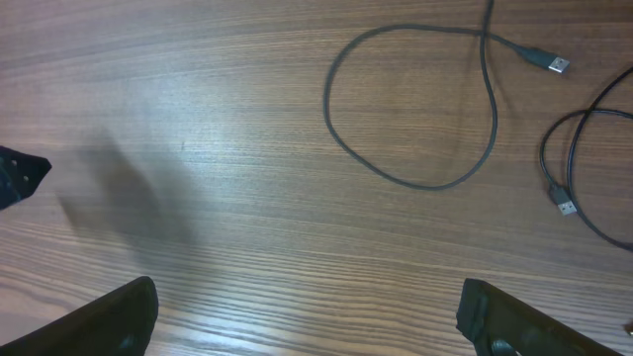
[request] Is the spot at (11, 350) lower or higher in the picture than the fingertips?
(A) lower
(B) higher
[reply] (A) lower
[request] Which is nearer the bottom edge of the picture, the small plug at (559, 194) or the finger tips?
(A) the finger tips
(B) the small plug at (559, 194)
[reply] (A) the finger tips
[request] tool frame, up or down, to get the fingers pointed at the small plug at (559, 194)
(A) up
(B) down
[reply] (B) down
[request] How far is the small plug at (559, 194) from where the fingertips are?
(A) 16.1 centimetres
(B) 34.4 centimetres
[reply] (B) 34.4 centimetres
